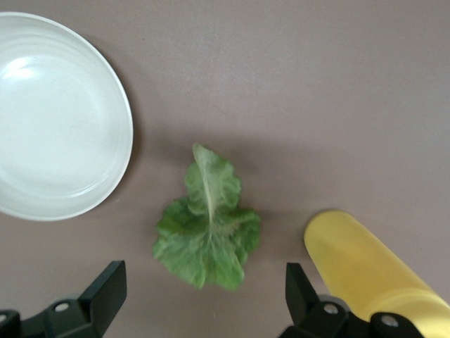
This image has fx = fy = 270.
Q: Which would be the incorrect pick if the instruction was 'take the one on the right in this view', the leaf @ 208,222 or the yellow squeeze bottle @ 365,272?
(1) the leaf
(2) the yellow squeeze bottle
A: 1
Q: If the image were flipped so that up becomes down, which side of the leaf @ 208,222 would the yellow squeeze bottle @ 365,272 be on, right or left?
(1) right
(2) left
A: 1
